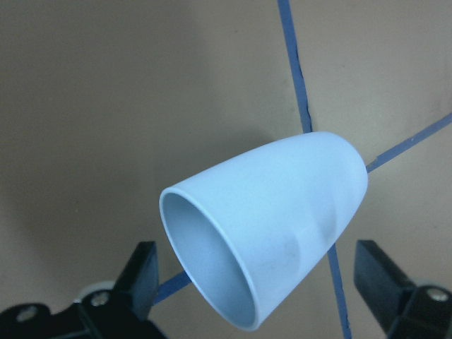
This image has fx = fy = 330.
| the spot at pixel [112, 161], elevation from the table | 0.0 inches. |
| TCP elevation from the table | 2.3 inches. |
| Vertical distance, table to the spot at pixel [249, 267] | 3.1 inches. |
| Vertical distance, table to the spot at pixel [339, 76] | 0.0 inches. |
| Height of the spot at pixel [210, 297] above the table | 1.4 inches. |
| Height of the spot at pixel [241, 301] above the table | 1.9 inches. |
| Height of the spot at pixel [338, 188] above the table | 2.6 inches. |
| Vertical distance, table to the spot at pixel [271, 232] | 3.0 inches. |
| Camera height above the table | 7.2 inches. |
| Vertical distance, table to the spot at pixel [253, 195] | 2.5 inches. |
